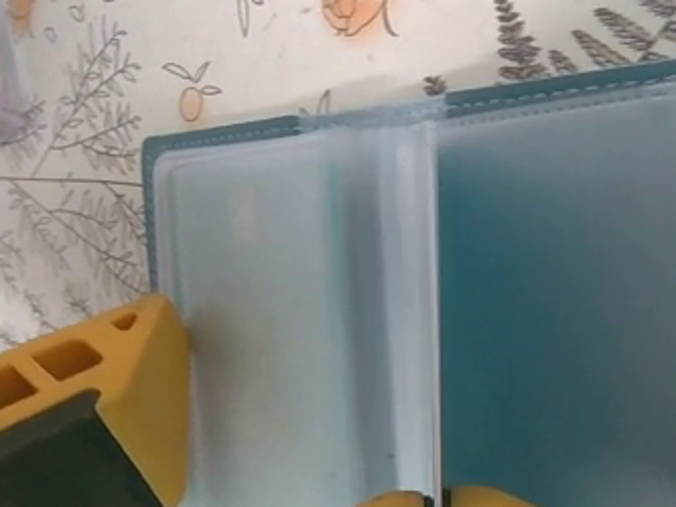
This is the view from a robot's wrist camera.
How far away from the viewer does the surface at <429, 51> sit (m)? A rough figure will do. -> 0.14 m.
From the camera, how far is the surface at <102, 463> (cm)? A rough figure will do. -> 14 cm.
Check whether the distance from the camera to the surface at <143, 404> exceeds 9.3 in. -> No.
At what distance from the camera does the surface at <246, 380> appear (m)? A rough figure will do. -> 0.17 m.
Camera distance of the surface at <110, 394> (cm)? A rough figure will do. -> 14 cm.
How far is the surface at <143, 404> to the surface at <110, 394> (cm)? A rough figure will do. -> 1 cm.
